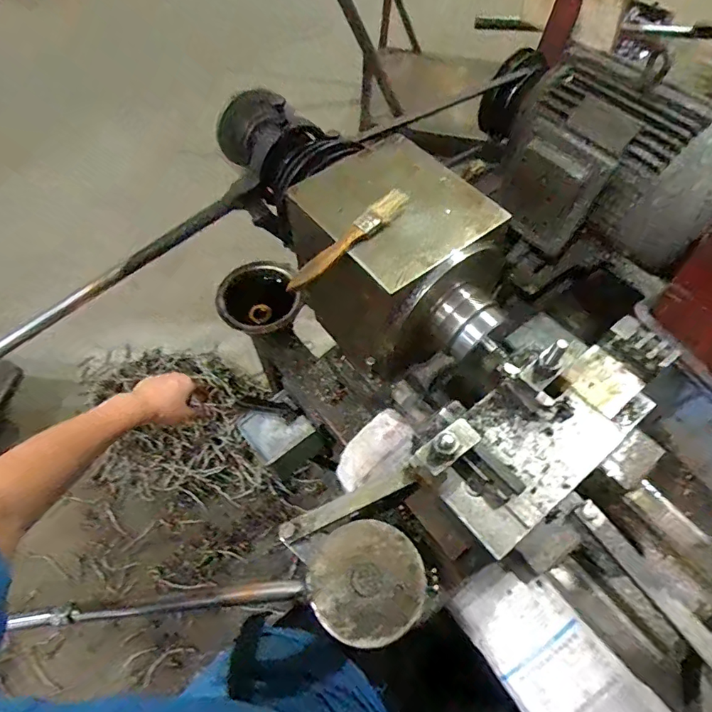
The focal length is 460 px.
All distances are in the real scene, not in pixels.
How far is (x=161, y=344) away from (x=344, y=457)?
1191 mm

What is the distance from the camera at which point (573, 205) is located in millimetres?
583

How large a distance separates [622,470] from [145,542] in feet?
4.056

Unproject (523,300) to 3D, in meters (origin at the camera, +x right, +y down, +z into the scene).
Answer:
(0.278, -0.091, 0.771)

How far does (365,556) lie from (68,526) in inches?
48.26

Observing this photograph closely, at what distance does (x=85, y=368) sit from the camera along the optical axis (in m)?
1.550

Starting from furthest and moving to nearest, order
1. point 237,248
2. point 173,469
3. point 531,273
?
point 237,248 → point 173,469 → point 531,273

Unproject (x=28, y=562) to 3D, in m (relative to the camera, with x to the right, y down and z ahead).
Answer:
(-0.853, 0.538, 1.211)

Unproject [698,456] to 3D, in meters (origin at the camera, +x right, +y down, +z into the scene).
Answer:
(0.446, 0.131, 0.605)

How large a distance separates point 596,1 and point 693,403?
0.646m

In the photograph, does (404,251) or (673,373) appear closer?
(404,251)

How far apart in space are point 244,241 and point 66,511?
94.6cm

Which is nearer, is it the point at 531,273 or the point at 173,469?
the point at 531,273

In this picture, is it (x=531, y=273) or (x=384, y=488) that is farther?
(x=531, y=273)

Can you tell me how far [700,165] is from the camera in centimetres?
52.4

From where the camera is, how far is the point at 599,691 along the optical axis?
47.9 centimetres

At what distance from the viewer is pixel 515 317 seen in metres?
0.779

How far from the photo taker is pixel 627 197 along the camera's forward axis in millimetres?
584

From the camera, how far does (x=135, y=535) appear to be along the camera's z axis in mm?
1290

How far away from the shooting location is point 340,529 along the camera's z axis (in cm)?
43.5

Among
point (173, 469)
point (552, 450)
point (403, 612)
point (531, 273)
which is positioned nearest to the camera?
point (403, 612)

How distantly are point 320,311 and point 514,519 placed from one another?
13.17 inches

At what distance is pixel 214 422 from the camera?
1348 mm
